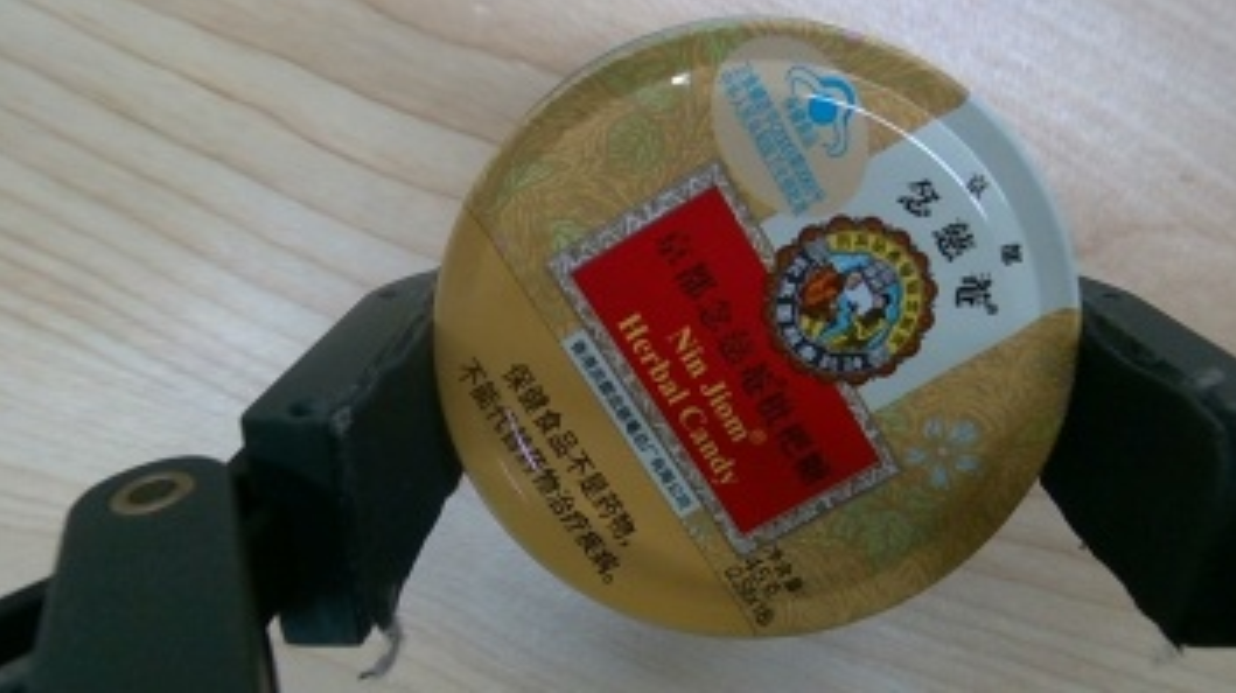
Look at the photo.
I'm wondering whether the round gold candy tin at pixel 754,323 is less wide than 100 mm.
yes
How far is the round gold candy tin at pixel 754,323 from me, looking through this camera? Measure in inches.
2.8 in
